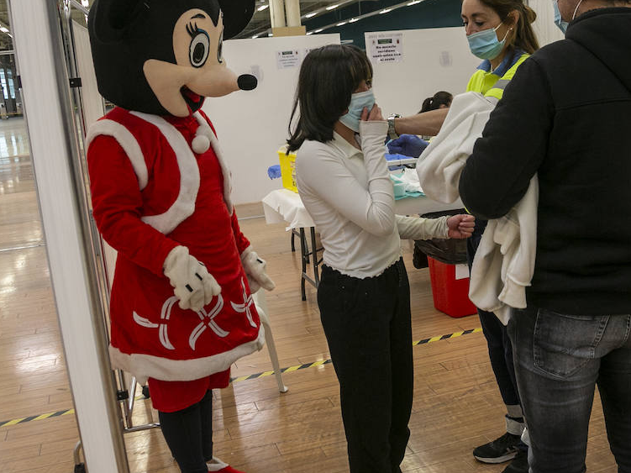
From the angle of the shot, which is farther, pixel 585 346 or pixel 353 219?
pixel 353 219

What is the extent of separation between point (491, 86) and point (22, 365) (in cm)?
326

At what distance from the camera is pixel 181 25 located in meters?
2.00

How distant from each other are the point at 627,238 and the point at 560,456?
50 centimetres

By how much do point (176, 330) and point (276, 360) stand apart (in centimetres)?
136

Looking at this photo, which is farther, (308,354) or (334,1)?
(334,1)

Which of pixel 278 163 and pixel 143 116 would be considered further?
pixel 278 163

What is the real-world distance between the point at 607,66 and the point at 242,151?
6804 mm

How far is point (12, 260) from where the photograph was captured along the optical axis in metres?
6.99

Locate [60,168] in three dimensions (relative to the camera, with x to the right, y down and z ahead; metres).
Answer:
(-0.43, -0.12, 1.31)

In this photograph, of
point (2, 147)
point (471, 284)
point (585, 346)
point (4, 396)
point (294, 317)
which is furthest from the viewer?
point (2, 147)

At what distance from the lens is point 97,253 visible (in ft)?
9.87

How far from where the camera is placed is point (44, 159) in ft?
5.03

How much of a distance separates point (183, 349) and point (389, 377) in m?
0.60

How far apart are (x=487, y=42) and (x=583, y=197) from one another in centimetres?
82

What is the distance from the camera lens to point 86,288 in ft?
4.29

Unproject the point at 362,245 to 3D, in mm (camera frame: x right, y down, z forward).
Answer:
(122, 24, 1857)

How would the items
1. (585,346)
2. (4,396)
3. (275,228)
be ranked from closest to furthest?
1. (585,346)
2. (4,396)
3. (275,228)

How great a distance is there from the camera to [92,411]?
161 cm

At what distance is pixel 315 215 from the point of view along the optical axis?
6.31 feet

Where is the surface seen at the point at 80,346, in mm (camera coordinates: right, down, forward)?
(-482, 229, 1576)

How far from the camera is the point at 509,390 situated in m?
2.41

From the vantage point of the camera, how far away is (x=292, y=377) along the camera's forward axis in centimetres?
358
